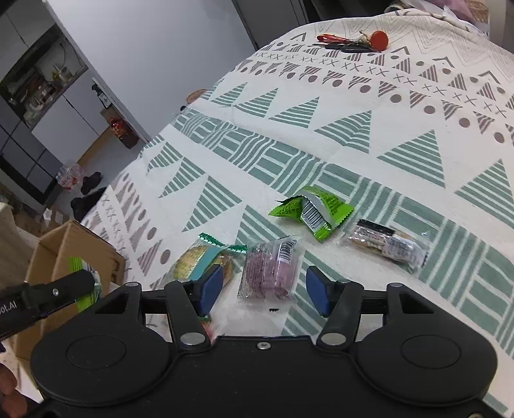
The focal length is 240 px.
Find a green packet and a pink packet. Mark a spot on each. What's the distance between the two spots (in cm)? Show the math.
Green packet: at (312, 211), depth ≈ 18.6 cm
Pink packet: at (270, 268), depth ≈ 17.7 cm
Gap across the image ≈ 5.4 cm
Depth gap = 18.6 − 17.7 = 0.9 cm
Distance = √(gap across the image² + depth gap²) = √(5.4² + 0.9²) = 5.5 cm
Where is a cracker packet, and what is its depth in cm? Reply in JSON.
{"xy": [199, 260], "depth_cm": 20.5}
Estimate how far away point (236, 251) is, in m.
0.221
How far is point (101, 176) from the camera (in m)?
1.526
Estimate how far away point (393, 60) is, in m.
0.291
